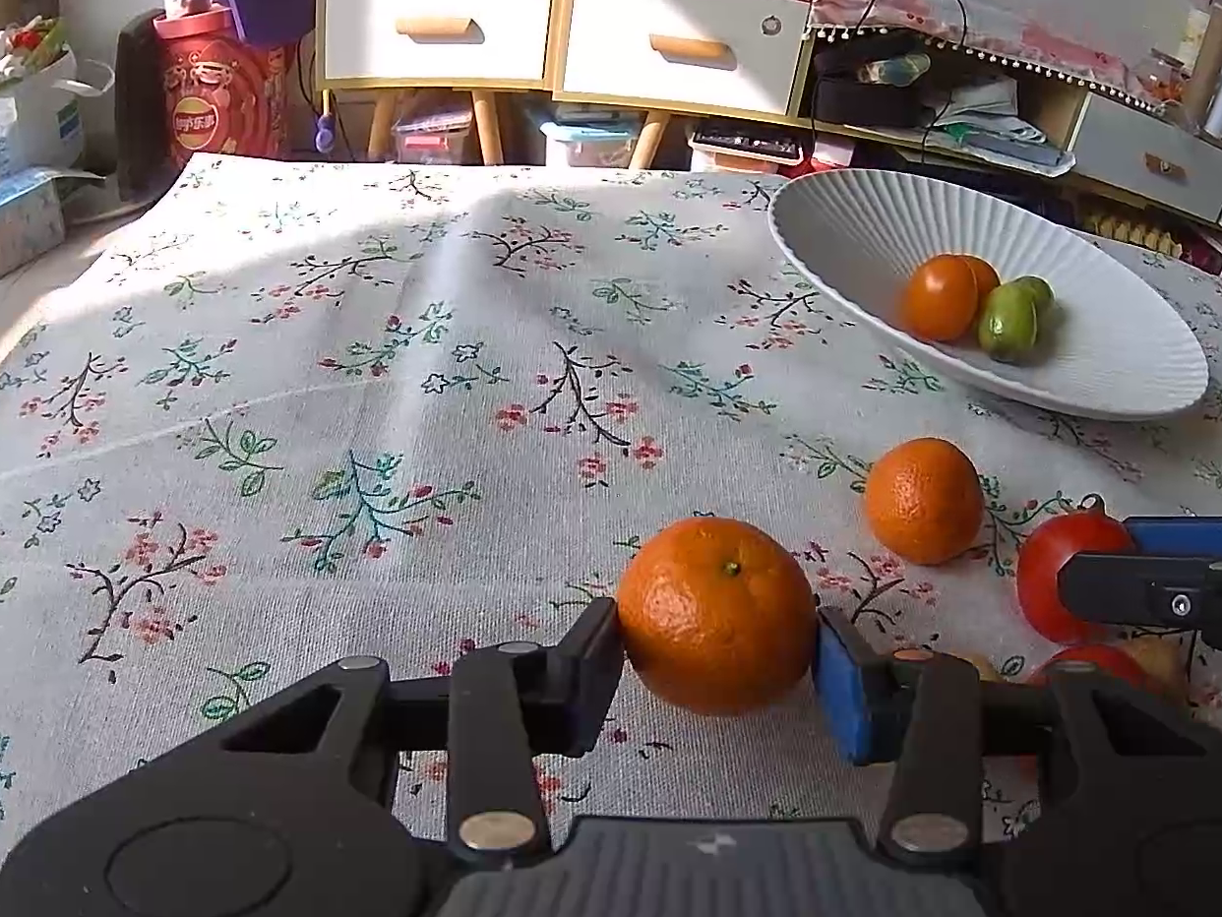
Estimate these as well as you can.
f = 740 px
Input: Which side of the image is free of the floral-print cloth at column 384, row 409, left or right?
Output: right
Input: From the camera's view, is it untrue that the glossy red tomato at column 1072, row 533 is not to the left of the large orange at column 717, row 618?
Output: no
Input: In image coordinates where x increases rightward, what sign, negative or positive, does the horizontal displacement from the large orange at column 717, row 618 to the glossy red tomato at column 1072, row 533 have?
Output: positive
